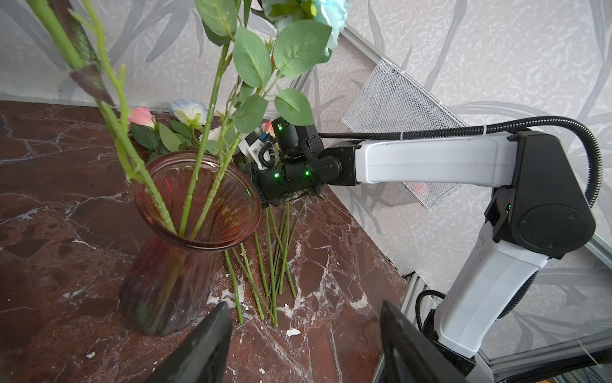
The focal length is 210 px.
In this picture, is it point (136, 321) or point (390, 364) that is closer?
point (390, 364)

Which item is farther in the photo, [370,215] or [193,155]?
[370,215]

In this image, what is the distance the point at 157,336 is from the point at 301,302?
0.234 m

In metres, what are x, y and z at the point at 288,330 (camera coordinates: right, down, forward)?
(-0.028, 0.226, 0.369)

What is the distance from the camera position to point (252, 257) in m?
0.421

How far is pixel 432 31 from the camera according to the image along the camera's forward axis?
1.855 ft

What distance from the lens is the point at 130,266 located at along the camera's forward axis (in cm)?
30.6

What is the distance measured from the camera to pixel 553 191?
0.217 m

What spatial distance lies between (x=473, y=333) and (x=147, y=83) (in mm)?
779

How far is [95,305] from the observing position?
0.262 m

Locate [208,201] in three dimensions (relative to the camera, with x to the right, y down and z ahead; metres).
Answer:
(-0.096, 0.010, 0.213)

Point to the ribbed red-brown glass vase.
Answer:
(171, 272)

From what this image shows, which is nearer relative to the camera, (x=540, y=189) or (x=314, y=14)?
(x=314, y=14)

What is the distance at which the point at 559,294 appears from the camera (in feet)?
1.677

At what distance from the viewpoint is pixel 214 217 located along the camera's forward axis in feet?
0.748

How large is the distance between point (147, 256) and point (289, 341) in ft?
0.858

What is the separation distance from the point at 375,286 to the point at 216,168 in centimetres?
50.6

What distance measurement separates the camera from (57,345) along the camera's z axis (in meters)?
0.228
